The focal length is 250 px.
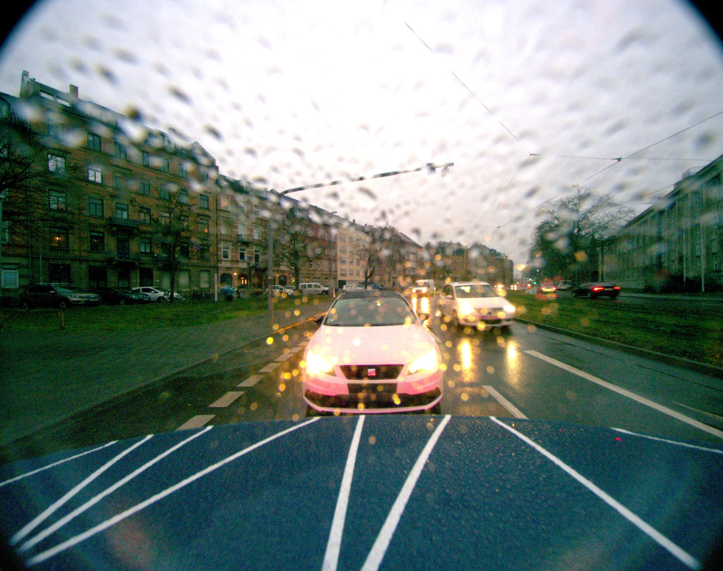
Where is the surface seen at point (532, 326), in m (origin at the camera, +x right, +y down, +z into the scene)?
(5.82, 1.29, 8.73)

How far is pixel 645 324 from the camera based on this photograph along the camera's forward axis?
352 inches

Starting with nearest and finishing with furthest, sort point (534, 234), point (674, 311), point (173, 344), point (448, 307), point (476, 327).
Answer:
point (173, 344), point (476, 327), point (448, 307), point (674, 311), point (534, 234)

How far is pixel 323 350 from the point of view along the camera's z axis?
3.29m

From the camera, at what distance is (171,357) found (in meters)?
6.05

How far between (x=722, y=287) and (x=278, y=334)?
127 ft

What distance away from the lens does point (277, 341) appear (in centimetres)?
802

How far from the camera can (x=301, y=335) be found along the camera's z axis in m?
9.09

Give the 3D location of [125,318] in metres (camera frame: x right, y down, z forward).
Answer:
(-11.46, 1.46, 12.25)

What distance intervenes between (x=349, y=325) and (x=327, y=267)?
169ft

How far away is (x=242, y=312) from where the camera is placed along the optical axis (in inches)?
594

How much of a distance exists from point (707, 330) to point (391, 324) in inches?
405

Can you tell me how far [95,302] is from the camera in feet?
55.0

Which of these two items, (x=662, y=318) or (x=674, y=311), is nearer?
(x=662, y=318)

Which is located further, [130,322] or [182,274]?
[182,274]

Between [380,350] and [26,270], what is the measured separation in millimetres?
35792

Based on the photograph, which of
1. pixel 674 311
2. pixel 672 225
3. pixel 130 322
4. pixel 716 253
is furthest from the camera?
pixel 672 225

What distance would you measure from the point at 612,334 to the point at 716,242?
32.7m

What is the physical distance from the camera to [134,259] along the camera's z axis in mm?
27900

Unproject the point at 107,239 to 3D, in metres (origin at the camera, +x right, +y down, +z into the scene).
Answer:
(-27.01, -5.10, 26.81)

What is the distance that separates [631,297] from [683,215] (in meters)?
19.8

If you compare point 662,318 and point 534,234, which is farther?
point 534,234

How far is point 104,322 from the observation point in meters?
11.0
